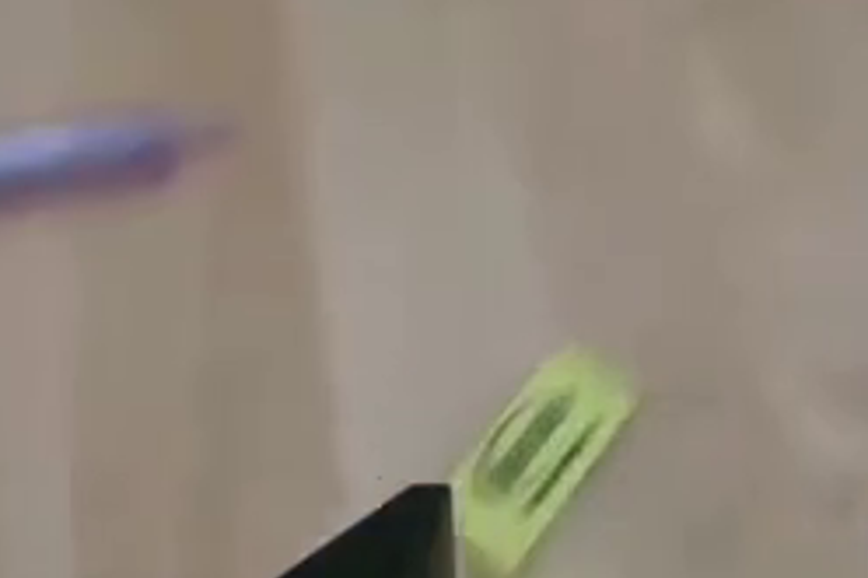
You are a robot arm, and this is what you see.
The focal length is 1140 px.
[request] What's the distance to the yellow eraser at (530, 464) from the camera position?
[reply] 21.4 centimeters
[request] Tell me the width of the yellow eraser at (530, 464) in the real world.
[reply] 1.9 centimeters
